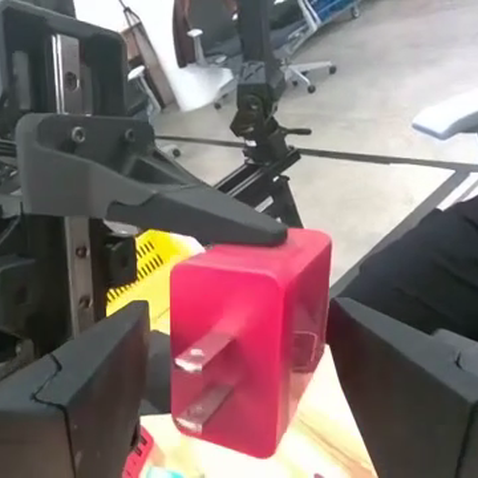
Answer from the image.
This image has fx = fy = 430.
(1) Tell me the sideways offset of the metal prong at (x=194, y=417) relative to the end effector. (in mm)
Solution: Best guess: 12 mm to the left.
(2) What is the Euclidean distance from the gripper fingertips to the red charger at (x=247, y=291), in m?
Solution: Roughly 0.019 m.
